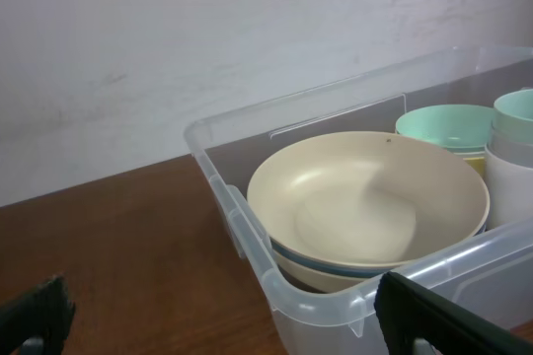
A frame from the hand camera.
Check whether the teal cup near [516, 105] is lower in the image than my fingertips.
No.
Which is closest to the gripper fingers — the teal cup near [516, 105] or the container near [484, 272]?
Go with the container.
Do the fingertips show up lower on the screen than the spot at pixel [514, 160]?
Yes.
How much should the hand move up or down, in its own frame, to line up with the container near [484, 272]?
Go 3.3 cm down.
